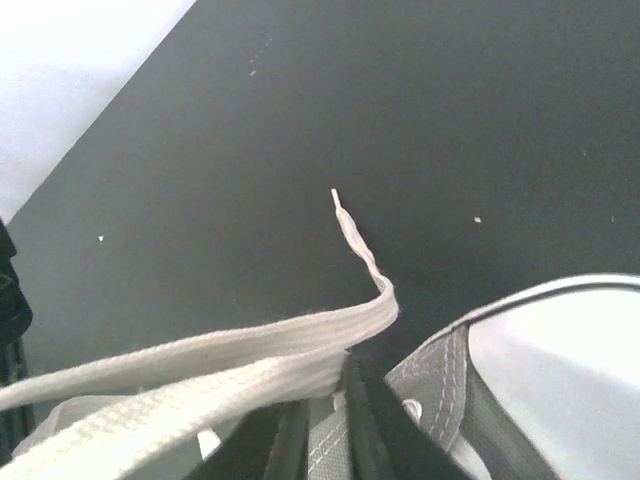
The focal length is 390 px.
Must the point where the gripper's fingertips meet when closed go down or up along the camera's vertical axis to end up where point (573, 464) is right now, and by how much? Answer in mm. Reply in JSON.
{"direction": "down", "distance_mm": 17}

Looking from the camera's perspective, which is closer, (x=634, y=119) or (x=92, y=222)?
(x=634, y=119)

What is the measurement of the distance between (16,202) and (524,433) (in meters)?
0.698

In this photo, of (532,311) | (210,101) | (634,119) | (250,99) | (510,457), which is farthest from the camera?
(210,101)

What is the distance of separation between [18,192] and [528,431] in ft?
2.279

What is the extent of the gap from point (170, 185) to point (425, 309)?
0.250 meters

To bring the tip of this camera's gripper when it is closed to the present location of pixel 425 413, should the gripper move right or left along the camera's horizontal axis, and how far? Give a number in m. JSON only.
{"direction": "right", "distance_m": 0.026}

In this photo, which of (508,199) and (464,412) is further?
(508,199)

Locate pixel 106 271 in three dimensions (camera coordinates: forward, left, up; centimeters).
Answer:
(32.4, 17.4, -2.5)

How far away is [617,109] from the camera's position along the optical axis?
161 millimetres

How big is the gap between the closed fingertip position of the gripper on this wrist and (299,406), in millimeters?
24

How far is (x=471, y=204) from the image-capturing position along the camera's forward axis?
176mm

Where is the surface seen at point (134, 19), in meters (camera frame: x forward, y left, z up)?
(0.569, 0.267, 0.326)

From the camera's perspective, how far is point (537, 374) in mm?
98

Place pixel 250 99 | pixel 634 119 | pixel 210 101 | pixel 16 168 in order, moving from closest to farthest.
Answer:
1. pixel 634 119
2. pixel 250 99
3. pixel 210 101
4. pixel 16 168

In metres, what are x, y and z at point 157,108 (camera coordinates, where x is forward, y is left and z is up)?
(0.433, 0.176, 0.148)

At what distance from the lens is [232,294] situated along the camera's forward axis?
23.1 cm

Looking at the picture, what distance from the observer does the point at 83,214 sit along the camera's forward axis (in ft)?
1.327

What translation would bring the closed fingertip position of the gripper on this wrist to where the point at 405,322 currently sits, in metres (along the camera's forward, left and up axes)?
(0.071, -0.035, -0.001)

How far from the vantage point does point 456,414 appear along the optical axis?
0.099 m

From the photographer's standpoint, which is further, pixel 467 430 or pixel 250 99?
pixel 250 99

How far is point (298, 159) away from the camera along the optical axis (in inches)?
10.09

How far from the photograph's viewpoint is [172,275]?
27.1 cm

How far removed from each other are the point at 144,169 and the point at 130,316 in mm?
162

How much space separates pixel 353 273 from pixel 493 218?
0.068m

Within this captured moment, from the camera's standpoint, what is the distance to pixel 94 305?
1.009ft

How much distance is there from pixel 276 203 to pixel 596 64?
0.178 meters
